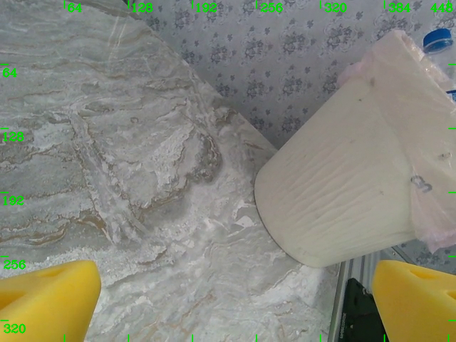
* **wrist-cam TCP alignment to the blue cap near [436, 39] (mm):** 265 to the right, then 71 up
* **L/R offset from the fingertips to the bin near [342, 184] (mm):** 137 to the right
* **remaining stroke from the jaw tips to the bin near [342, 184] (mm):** 246
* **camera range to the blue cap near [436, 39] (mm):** 365
